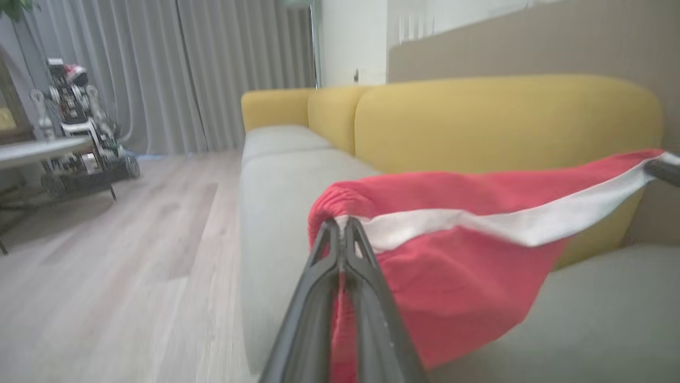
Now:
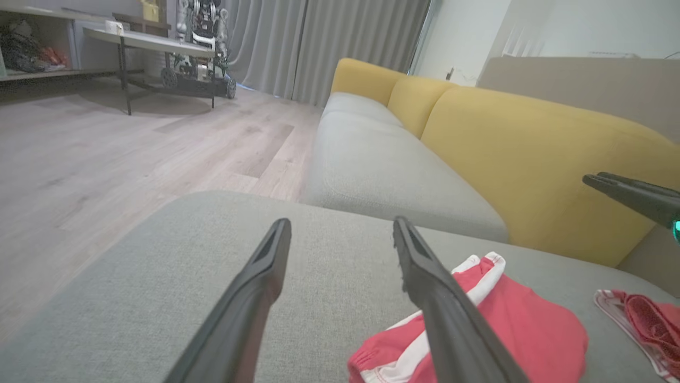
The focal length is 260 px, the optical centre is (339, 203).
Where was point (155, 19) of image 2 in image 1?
[10, 125]
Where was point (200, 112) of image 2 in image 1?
[100, 211]
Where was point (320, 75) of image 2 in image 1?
[228, 117]
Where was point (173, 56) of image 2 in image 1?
[48, 160]
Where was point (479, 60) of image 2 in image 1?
[380, 53]
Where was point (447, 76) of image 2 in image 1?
[355, 79]
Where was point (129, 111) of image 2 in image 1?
[4, 249]
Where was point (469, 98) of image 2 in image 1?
[389, 99]
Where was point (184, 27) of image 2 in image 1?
[48, 122]
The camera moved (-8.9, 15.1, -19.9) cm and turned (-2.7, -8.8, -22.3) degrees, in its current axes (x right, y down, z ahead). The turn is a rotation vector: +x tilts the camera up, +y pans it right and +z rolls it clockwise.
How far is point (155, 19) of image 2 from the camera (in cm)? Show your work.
Same point in image 1: (10, 125)
Lens distortion: too large to triangulate
Estimated depth ≈ 230.3 cm
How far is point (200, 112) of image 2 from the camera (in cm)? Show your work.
Same point in image 1: (100, 211)
Lens distortion: too large to triangulate
Estimated depth ≈ 206.2 cm
